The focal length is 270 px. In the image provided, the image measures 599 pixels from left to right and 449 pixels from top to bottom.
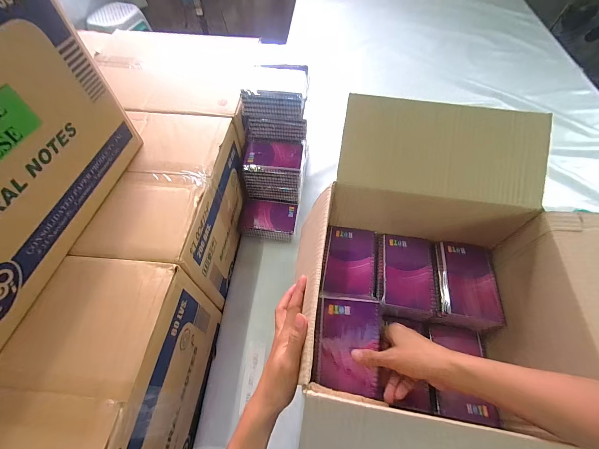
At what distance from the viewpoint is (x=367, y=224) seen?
486mm

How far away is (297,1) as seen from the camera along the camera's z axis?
5.296 feet

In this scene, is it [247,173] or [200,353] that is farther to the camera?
[247,173]

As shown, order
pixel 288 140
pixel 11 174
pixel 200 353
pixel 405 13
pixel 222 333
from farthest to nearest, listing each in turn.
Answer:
1. pixel 405 13
2. pixel 288 140
3. pixel 222 333
4. pixel 200 353
5. pixel 11 174

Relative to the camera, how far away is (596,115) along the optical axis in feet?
3.392

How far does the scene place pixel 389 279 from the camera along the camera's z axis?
0.460 m

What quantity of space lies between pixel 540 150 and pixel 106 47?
1022 millimetres

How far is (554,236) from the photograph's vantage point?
1.187ft

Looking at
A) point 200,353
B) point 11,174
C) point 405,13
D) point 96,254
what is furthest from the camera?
point 405,13

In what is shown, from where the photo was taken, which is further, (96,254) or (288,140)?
(288,140)

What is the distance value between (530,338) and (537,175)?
0.231 metres

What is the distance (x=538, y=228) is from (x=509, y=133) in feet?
0.473

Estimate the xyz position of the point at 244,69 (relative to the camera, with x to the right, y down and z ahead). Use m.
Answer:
(-0.136, -0.384, 0.666)

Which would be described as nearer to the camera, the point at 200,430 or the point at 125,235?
the point at 125,235

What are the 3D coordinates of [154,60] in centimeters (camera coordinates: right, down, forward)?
(-38.8, -44.0, 71.9)

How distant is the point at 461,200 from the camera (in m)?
0.396

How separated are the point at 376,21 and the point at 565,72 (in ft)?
3.208

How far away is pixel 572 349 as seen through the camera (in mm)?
313

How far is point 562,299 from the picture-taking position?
1.105 feet

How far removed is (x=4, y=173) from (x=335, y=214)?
43.2 cm

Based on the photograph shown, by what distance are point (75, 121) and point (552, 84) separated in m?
1.628

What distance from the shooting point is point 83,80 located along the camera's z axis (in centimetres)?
38.1

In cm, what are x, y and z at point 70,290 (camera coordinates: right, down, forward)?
(-31.5, 9.1, 37.0)
